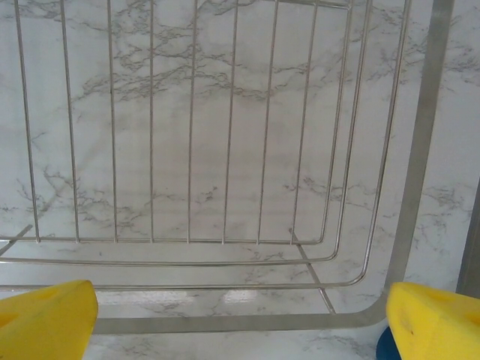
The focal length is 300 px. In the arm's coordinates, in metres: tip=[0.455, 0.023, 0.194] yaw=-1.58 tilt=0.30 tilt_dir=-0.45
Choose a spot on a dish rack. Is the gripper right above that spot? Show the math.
Dish rack: at (332, 320)
Going straight down, the gripper lands at: (217, 190)
Gap right in the image ≈ 0.067 m
Gap up in the image ≈ -0.064 m
Image right, in the arm's axes = (cos(yaw), sin(yaw)) = (cos(-1.58), sin(-1.58)) = (-0.009, -1.000)
Image up, in the arm's axes = (-sin(yaw), cos(yaw)) = (1.000, -0.009)
Move = gap right × image right + gap up × image up = 0.067 × (-0.009, -1.000) + (-0.064) × (1.000, -0.009) = (-0.065, -0.066) m
Target = tip + move = (0.455, 0.023) + (-0.065, -0.066) = (0.390, -0.043) m
Length of the move = √((-0.065)² + (-0.066)²) = 0.093 m
Lined up (within 0.02 m)? 0.093 ≥ 0.02, so no
